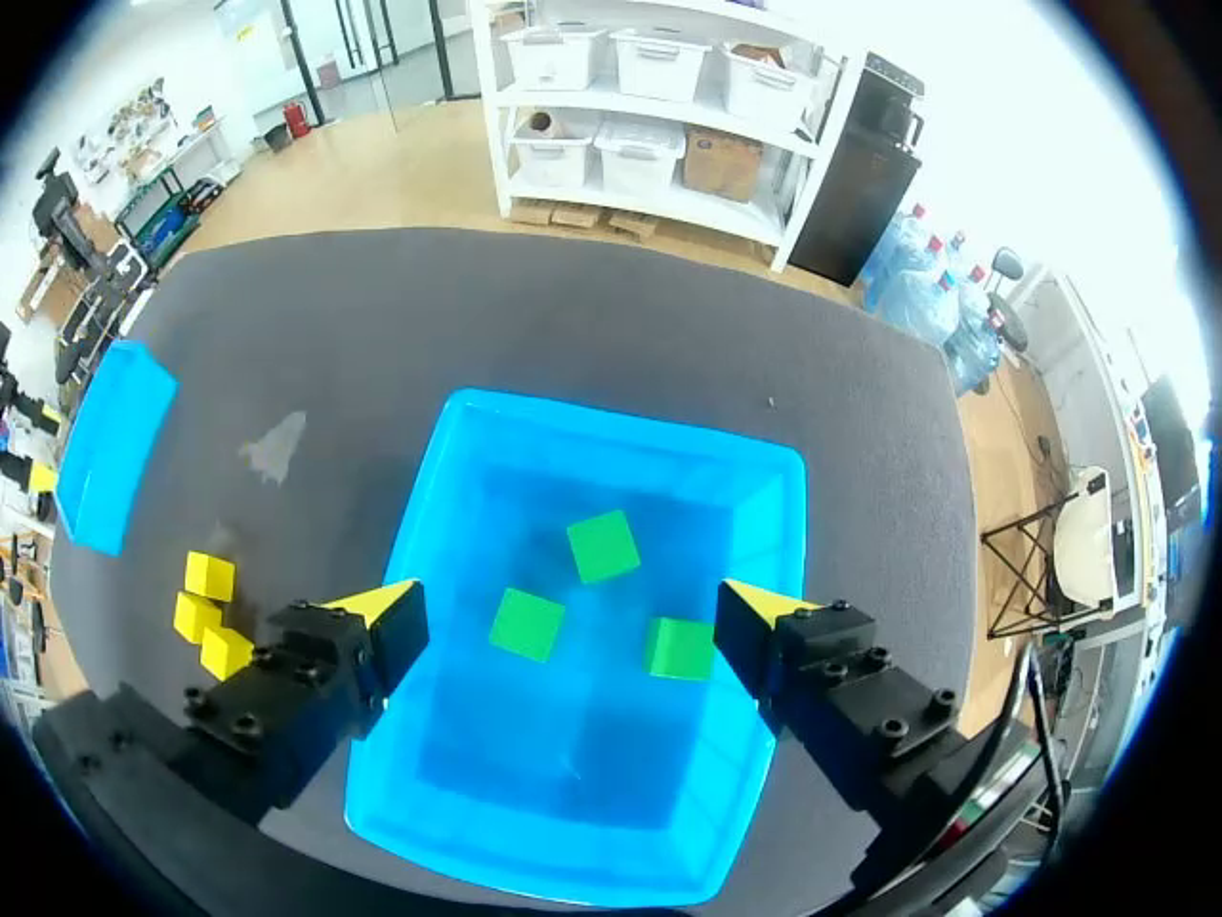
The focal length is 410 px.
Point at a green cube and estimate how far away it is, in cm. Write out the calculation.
Pixel: (604, 549)
Edge pixels: (593, 517), (612, 575)
Span in the image = √((612 − 593)² + (575 − 517)²) = 61 px
Real span ≈ 2.9 cm
Distance from the camera = focal length × real span / span in the image = 410 × 2.9 / 61 = 19.5 cm
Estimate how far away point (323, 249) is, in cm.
34.5
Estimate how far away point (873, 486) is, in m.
0.236
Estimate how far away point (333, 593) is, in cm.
20.7
